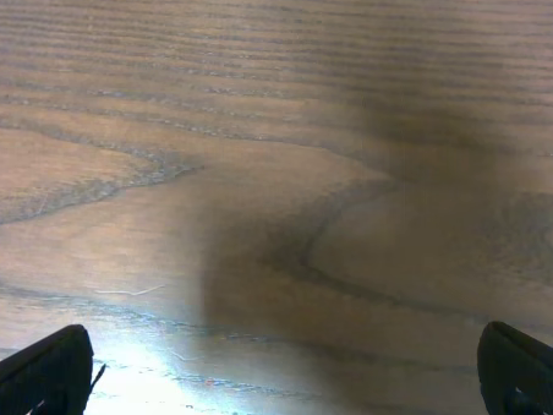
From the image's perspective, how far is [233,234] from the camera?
0.160 meters

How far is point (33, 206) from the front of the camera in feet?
0.530

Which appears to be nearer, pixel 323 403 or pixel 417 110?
pixel 323 403

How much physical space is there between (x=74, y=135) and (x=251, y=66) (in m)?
0.081

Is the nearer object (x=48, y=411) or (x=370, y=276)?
(x=48, y=411)

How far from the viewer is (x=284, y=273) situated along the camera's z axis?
6.18 inches

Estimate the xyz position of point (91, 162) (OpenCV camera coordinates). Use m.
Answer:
(-0.077, -0.019, 0.165)

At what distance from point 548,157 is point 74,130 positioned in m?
0.202

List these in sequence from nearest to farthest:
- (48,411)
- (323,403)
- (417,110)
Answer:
(48,411)
(323,403)
(417,110)

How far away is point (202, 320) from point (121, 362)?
3.4 centimetres

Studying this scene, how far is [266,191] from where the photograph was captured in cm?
16.3

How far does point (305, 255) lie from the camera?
158 mm

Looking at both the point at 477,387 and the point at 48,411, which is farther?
the point at 477,387

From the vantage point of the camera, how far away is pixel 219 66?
17.4 centimetres

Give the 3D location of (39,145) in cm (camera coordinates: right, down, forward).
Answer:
(-10.0, -2.6, 16.7)

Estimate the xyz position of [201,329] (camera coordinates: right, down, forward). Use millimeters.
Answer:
(-29, 47, 153)

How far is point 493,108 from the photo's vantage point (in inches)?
6.73

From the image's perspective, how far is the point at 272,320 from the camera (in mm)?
153

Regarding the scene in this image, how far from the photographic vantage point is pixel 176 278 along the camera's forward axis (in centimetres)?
15.6

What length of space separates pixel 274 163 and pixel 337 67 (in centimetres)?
5.2

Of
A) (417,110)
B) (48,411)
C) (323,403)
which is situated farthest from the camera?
(417,110)

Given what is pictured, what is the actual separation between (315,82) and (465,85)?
2.60 inches

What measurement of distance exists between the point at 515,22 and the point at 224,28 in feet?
0.434
